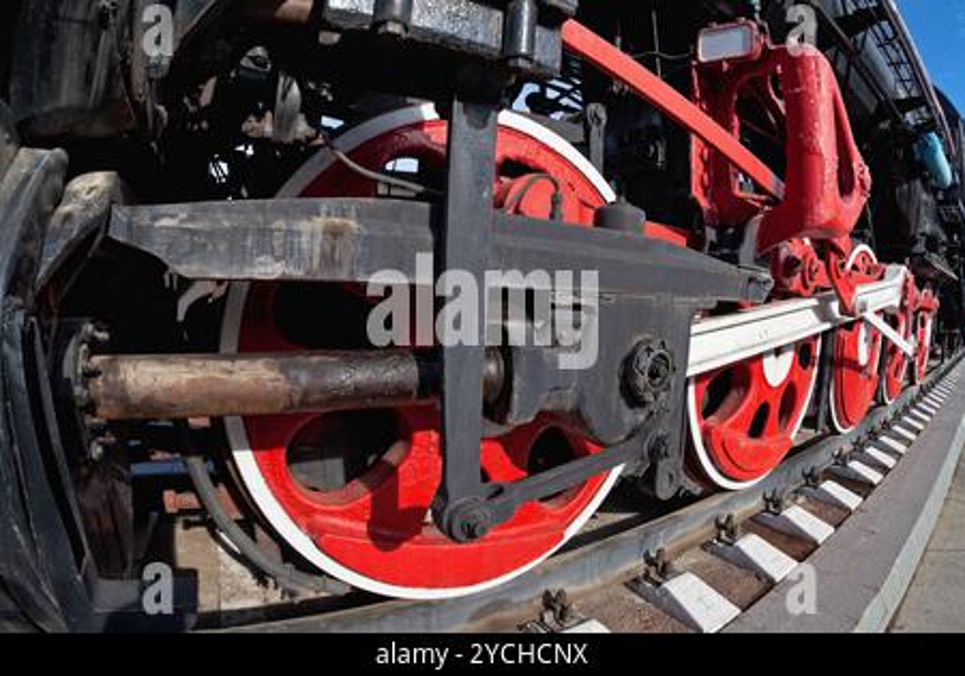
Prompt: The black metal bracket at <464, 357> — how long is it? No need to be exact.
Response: 110 cm

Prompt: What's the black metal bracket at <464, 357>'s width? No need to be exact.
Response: 10 cm

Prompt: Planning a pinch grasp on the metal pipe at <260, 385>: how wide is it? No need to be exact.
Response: 13 cm

